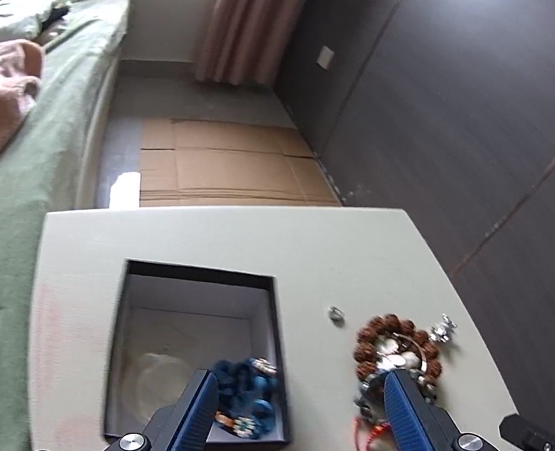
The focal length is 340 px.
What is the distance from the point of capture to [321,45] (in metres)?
1.332

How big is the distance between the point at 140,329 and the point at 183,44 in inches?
65.12

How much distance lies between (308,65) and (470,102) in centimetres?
91.2

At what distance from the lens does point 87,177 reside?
2.101 feet

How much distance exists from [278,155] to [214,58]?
2.064ft

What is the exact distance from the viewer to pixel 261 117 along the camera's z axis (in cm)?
151.6

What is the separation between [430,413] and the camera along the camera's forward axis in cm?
7.6

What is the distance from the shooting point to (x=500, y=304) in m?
0.616

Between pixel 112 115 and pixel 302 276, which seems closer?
pixel 302 276

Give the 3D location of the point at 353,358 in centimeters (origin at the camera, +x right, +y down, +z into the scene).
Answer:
(6.5, 11.2, 26.8)

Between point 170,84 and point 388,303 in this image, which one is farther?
point 170,84

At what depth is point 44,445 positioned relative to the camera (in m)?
0.146

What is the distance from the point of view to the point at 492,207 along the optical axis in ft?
2.137

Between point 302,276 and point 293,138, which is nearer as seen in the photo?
point 302,276

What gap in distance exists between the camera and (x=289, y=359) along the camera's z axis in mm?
252

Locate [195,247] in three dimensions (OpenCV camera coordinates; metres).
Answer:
(-0.075, 0.018, 0.306)

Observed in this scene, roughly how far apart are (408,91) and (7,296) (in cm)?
101.5

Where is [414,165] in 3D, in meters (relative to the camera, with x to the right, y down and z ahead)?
(0.373, -0.178, 0.885)

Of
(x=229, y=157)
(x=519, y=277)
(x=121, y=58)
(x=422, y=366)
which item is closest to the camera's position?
(x=422, y=366)

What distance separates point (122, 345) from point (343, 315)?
0.192m

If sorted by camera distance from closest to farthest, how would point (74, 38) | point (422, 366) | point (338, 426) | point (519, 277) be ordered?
point (338, 426) < point (422, 366) < point (519, 277) < point (74, 38)

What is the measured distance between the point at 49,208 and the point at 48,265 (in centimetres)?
9.9

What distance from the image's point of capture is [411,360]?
0.263 metres
